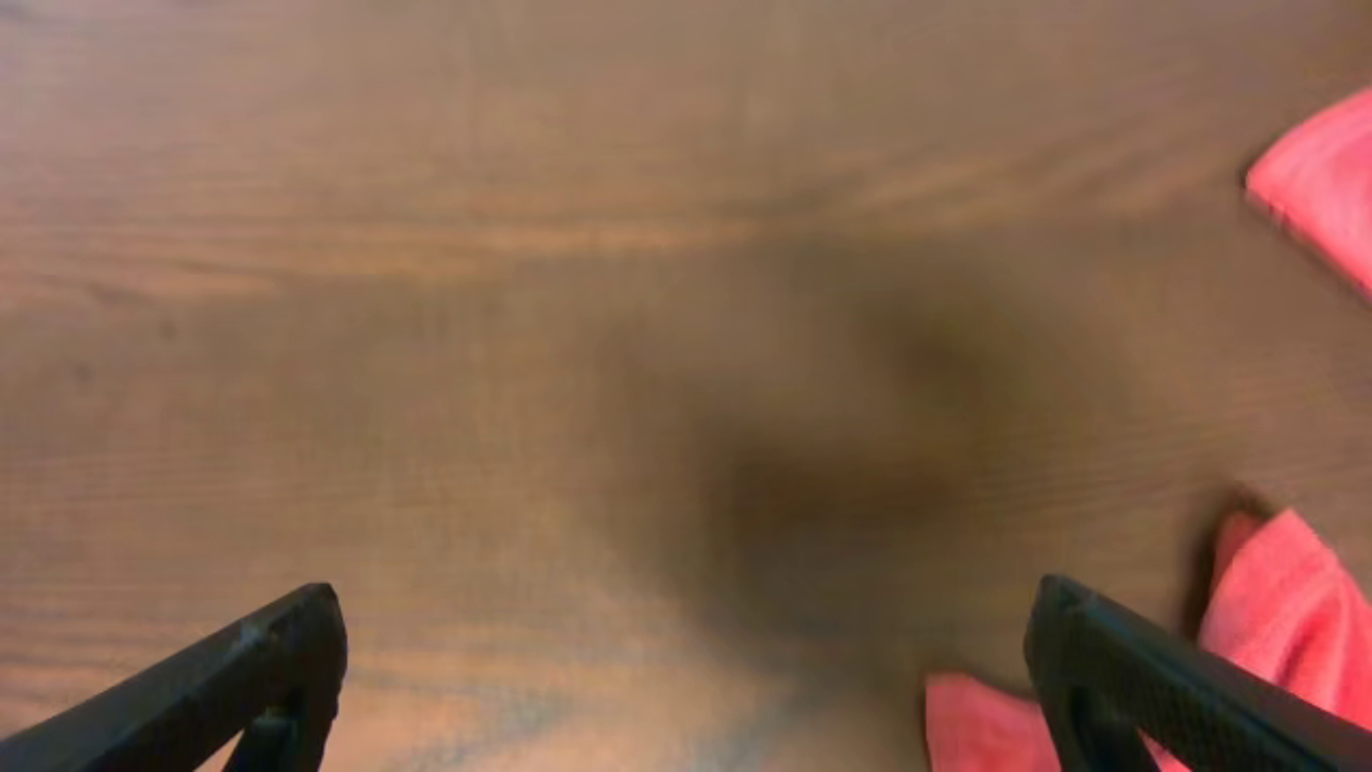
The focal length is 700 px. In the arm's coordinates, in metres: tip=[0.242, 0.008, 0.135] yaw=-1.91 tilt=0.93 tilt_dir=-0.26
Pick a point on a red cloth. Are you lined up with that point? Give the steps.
Red cloth: pixel (1289, 614)
Where the gripper would land if lowered vertically: (728, 710)
Offset right in the image ≈ 0.176 m
Offset up in the image ≈ 0.026 m
Image right, in the arm's axes = (cos(yaw), sin(yaw)) = (cos(-1.91), sin(-1.91)) = (-0.333, -0.943)
Image up, in the arm's axes = (-sin(yaw), cos(yaw)) = (0.943, -0.333)
Move = offset right × image right + offset up × image up = 0.176 × (-0.333, -0.943) + 0.026 × (0.943, -0.333) = (-0.034, -0.175) m
New position = tip + move = (0.242, 0.008) + (-0.034, -0.175) = (0.208, -0.167) m
Length of the move = √((-0.034)² + (-0.175)²) = 0.178 m
Lined up (within 0.02 m)? 0.178 ≥ 0.02, so no
